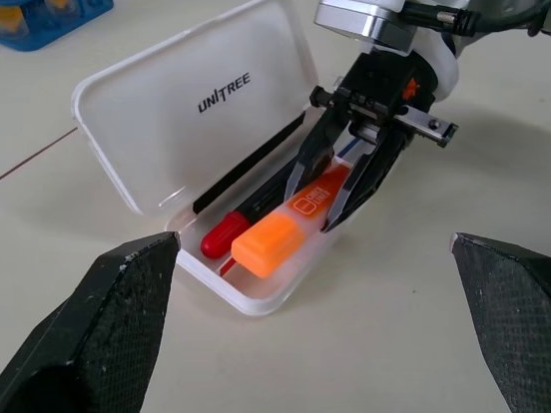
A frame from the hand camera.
- Which is closer to where the photo was taken from, the spot at <221, 367> or the open white case at <208, 105>?
- The spot at <221, 367>.
- Which is closer to where the photo was taken from, the spot at <486, 282> or the spot at <401, 129>?
- The spot at <486, 282>.
- Which is closer to where the photo was taken from, the spot at <285, 67> or the spot at <90, 247>?
- The spot at <90, 247>.
- Find the distance between the spot at <358, 166> and the camera.
- 23.8 cm.
- Report the point-to-point distance between the open white case at <208, 105> and the spot at <90, 247>.
- 12.0 cm.
- Tell me the distance between the spot at <401, 129> and the spot at <221, 367>.
- 17.2 cm.
